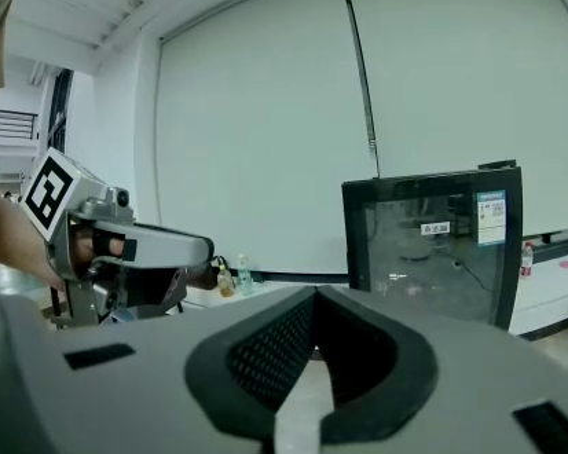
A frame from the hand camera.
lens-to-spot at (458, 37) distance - 59.0cm.
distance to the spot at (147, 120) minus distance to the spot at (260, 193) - 22.9cm.
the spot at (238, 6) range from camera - 104.1cm.
